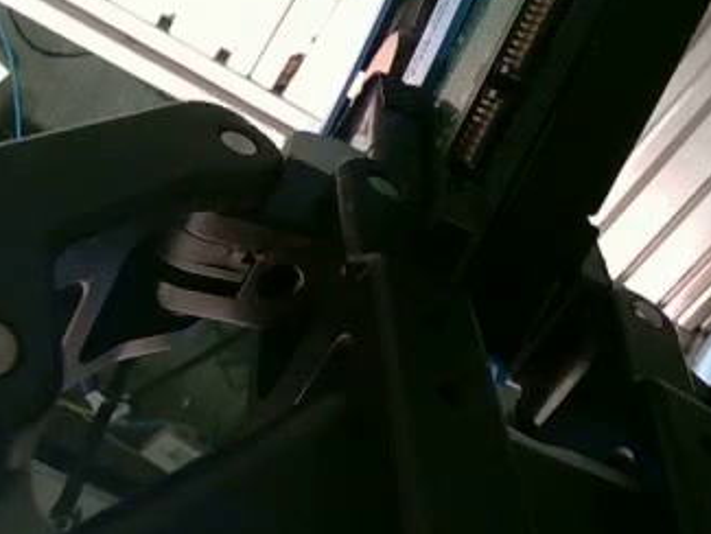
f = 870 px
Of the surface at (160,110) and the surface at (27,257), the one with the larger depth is the surface at (160,110).
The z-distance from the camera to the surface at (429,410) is 3.1 inches.
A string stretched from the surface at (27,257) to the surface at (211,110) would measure 1.6 inches.
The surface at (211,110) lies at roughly 4.5 inches from the camera.
